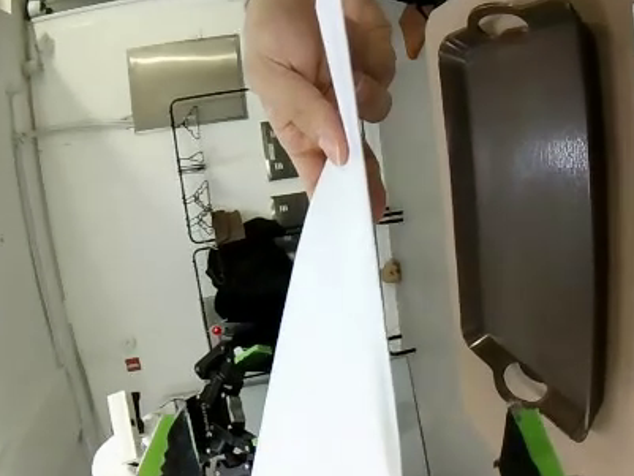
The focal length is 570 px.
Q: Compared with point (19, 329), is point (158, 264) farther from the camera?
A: yes
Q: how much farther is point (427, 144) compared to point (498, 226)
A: about 9.0ft
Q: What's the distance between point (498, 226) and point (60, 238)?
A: about 13.6ft
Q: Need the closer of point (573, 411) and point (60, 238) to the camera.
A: point (573, 411)
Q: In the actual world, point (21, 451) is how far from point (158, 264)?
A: about 5.8ft
